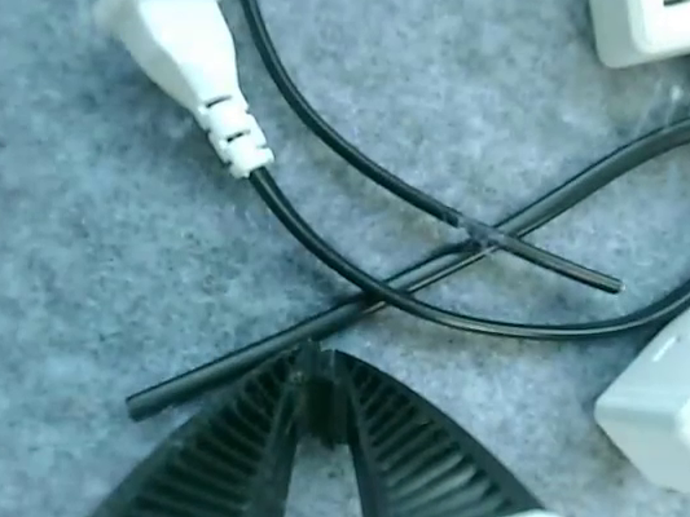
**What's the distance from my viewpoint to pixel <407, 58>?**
about 12.4 cm

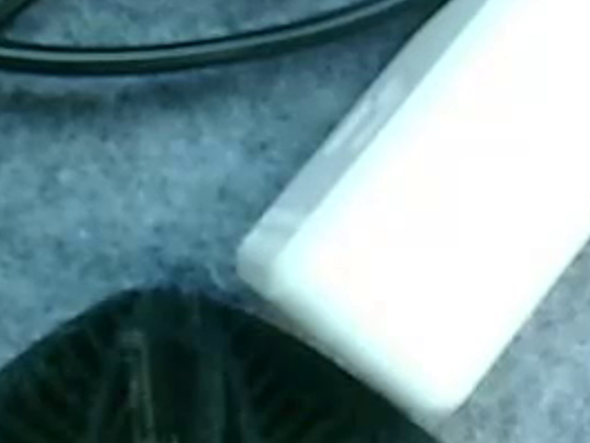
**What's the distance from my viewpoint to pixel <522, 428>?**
about 12.4 cm

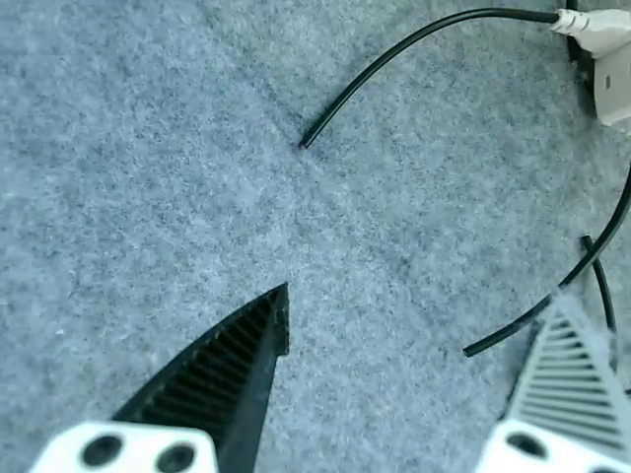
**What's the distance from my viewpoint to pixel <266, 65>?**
about 16.8 cm

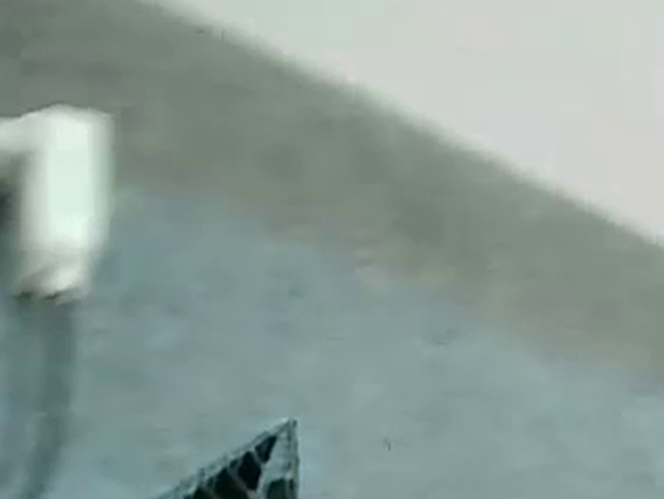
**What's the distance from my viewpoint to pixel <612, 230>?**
about 48.4 cm

